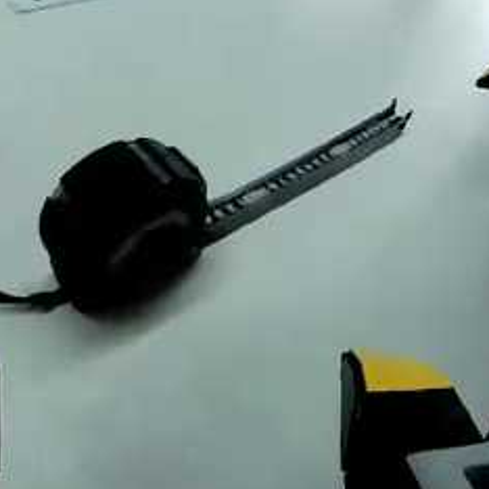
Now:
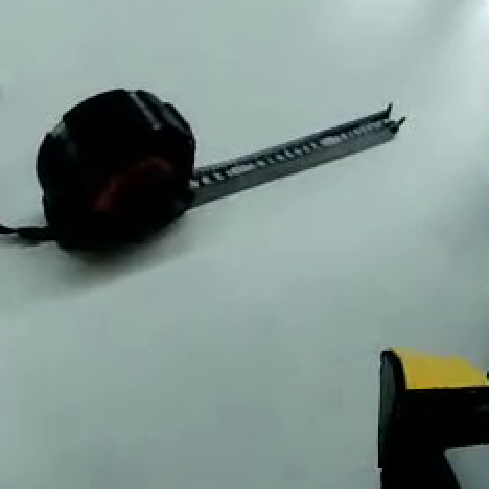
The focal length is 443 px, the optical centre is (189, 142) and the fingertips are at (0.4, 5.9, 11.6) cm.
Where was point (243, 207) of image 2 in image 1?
[260, 237]
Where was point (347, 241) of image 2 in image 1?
[371, 255]
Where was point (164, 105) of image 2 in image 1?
[167, 150]
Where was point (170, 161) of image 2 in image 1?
[183, 212]
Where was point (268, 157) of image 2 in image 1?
[279, 178]
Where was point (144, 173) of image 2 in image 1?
[158, 231]
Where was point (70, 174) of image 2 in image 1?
[77, 238]
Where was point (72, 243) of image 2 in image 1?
[87, 306]
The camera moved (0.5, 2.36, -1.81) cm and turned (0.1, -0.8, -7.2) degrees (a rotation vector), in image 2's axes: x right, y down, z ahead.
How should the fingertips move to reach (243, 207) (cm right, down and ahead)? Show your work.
Match in image 1: (260, 237)
Lens distortion: small
With the camera's turn undone = (260, 237) rotated by (-0.1, 0.8, 7.2) degrees = (254, 247)
Shift in y = 247 - 207 = 40 px
Pixels from centre = 247 - 142 = 105 px
Depth = (focal length * move down - pixels from centre * move ahead) / shift = (443 * 2.36 - 105 * (-1.81)) / 40 = (1045.48 - (-190.05)) / 40 = 1235.53 / 40 = 30.9 cm
Right of the camera = (x - centre x) * depth / focal length = (243 - 189) * 30.9 / 443 = 3.8 cm
Down from the camera = (y - centre y) * depth / focal length = (207 - 142) * 30.9 / 443 = 4.5 cm
Offset = (right, down, depth) - fingertips = (3.8, 4.5, 30.9) - (0.4, 5.9, 11.6) = (3.4, -1.4, 19.3) cm
Between the fingers? no
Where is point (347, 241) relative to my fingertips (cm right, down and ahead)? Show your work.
Match in image 1: (371, 255)
Lens distortion: too large to triangulate
Estimated depth ~ 30.3 cm
Right of the camera ~ 11.6 cm
Down from the camera ~ 7.2 cm
Offset = (right, down, depth) - fingertips = (11.6, 7.2, 30.3) - (0.4, 5.9, 11.6) = (11.2, 1.3, 18.7) cm
Between the fingers? no
